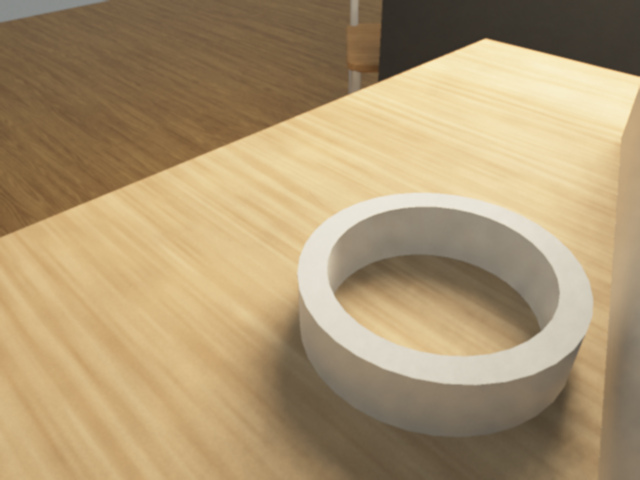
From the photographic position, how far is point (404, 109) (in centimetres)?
34.6

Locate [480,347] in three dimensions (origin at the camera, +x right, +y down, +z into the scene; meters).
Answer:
(0.055, 0.037, 0.189)

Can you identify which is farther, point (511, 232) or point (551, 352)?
point (511, 232)

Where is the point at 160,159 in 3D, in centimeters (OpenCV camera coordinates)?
(-62.5, -31.6, 216.6)

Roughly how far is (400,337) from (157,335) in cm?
8.6

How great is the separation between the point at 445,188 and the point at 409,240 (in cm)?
5.8

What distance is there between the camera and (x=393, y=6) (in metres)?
1.349

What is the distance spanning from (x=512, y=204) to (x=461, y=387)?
0.443 feet

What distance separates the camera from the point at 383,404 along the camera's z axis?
16.1cm

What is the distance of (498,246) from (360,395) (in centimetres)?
8.5

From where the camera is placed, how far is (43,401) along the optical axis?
0.174 meters

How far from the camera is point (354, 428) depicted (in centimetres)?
16.5

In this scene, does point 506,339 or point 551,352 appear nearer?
point 551,352

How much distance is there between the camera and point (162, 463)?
0.513 feet

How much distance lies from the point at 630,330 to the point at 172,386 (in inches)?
5.51

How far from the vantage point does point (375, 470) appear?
154 millimetres

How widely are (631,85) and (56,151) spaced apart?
7.431ft

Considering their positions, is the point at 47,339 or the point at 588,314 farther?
the point at 47,339

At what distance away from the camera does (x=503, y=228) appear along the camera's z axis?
20.7 centimetres

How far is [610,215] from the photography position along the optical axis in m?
0.251

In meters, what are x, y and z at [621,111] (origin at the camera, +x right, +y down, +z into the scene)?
(0.185, -0.079, 0.340)
